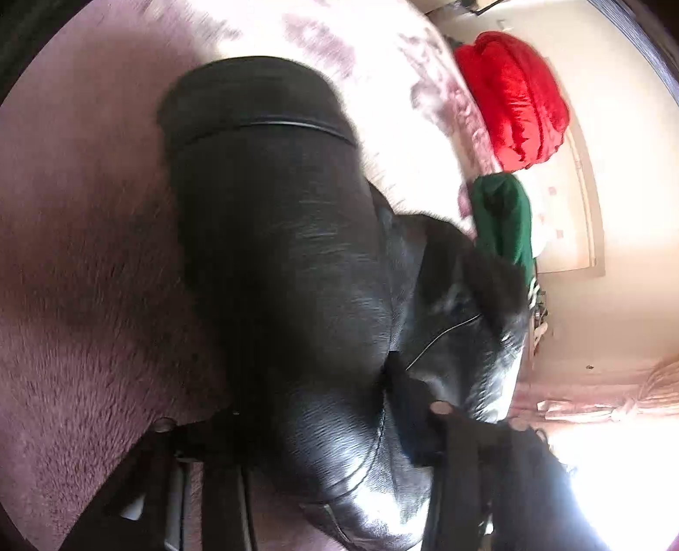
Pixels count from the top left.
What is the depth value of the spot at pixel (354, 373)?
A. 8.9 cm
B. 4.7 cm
A. 8.9 cm
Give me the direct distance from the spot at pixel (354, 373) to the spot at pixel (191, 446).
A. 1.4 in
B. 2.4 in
B. 2.4 in
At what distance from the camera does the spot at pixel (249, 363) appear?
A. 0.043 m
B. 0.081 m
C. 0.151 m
B. 0.081 m
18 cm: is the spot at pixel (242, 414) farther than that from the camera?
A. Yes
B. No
B. No
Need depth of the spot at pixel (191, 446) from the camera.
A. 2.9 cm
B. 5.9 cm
B. 5.9 cm
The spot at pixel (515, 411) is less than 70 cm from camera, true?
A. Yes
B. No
B. No
